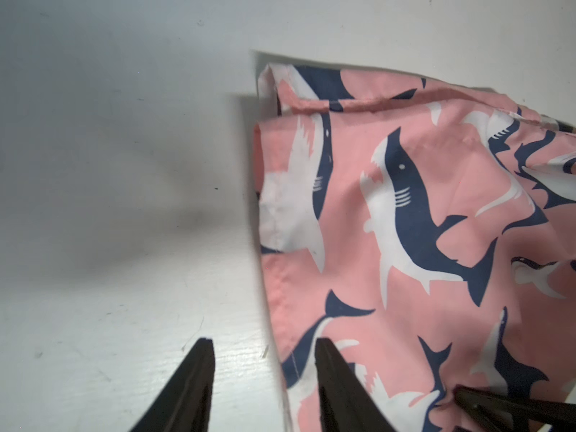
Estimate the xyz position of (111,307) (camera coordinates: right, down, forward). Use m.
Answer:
(-0.090, 0.044, 0.116)

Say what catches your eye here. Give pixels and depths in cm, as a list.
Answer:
- pink shorts (412, 224): 18.9 cm

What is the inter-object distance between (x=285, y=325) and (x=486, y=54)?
280 mm

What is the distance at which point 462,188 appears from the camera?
0.208 meters

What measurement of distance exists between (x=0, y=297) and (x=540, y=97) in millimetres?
453

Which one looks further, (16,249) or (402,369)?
(402,369)

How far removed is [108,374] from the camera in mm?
117

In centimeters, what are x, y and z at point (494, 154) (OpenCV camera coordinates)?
(18.0, -5.0, 22.7)

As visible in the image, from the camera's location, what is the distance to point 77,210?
107 millimetres

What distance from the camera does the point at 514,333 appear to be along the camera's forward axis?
0.791ft

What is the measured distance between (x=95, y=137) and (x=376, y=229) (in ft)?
0.565

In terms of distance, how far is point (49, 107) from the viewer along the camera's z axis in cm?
10.0

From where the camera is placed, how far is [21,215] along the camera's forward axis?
0.098m

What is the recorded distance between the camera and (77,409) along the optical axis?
0.112 meters

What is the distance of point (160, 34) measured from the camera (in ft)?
0.387

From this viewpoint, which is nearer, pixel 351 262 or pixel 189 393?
pixel 189 393

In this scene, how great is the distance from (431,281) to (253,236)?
0.501ft

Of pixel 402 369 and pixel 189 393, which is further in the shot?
pixel 402 369
